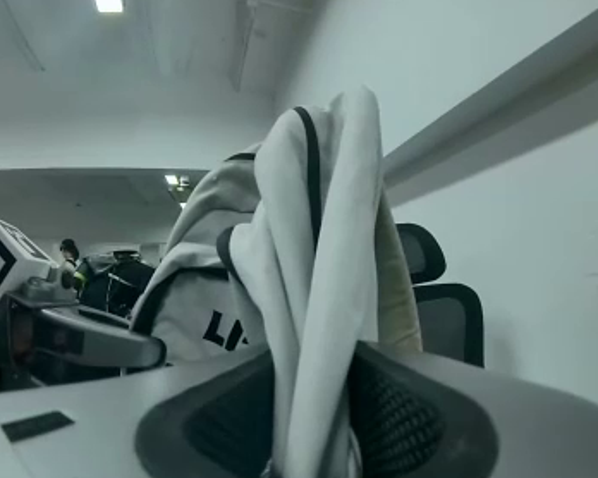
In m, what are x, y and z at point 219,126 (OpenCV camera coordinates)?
(-0.840, -1.128, 2.470)

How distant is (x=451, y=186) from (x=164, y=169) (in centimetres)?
234.3

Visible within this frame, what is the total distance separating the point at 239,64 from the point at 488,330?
2846 millimetres

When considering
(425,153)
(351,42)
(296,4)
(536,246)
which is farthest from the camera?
(296,4)

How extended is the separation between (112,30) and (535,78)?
296.0 centimetres

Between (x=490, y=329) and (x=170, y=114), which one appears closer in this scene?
(x=490, y=329)

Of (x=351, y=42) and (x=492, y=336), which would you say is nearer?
(x=492, y=336)

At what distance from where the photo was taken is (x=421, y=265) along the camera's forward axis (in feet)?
2.037

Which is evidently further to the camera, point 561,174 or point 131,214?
point 131,214

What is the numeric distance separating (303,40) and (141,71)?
1.783m

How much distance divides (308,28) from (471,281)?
2.029m

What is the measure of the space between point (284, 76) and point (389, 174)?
5.953 ft

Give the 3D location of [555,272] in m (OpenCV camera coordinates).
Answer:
(0.628, 0.107, 0.472)

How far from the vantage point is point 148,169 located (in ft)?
7.248

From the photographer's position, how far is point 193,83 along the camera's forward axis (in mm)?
2414

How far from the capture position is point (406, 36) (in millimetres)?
705

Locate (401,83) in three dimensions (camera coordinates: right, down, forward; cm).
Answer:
(35.6, -54.5, 77.0)

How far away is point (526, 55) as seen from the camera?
0.347m

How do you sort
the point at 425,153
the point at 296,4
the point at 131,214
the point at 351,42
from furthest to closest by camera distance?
the point at 131,214 > the point at 296,4 > the point at 351,42 > the point at 425,153

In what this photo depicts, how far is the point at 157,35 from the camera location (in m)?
1.802

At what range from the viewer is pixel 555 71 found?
36.4 cm

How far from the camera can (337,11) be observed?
117.4cm

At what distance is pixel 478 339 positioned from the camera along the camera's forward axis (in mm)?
555
